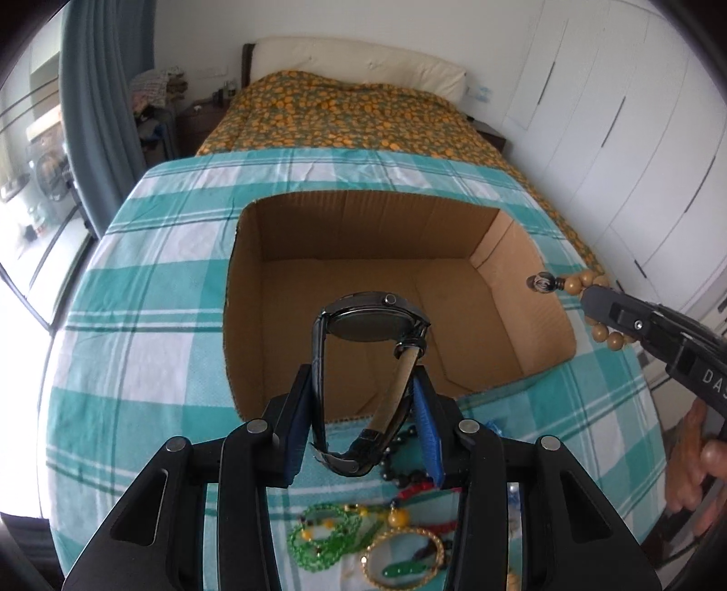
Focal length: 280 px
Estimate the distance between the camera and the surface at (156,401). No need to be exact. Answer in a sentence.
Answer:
That's 20 centimeters.
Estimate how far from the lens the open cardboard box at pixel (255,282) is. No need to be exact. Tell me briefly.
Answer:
Depth: 26 centimeters.
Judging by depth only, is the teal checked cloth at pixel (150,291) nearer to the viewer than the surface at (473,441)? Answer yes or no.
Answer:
no
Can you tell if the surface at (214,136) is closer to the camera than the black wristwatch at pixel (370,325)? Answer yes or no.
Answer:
no
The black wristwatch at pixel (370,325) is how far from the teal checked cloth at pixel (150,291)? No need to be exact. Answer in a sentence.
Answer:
The distance is about 29 centimeters.
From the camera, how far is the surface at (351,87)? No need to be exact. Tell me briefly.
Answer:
About 152 centimeters from the camera.
